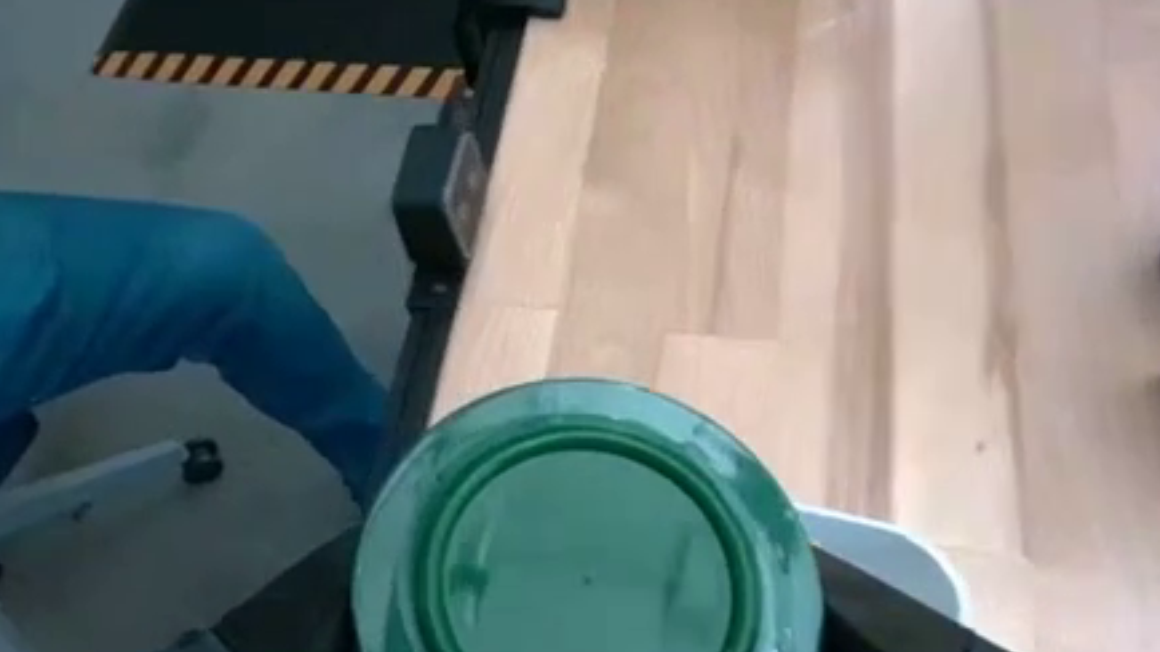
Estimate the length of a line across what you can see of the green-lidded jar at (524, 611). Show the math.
Physical span ~ 4.3 cm
Endpoints: (354, 611), (821, 611)
Span in pixels = 821 - 354 = 467 px
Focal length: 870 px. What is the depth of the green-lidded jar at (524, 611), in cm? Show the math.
Depth = focal length * physical span / span in pixels = 870 * 4.3 / 467 = 8.0 cm
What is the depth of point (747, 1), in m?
0.447
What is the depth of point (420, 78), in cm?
153.8
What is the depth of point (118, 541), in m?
1.194
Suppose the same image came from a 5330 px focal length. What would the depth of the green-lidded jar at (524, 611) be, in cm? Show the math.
Depth = focal length * physical span / span in pixels = 5330 * 4.3 / 467 = 49.1 cm
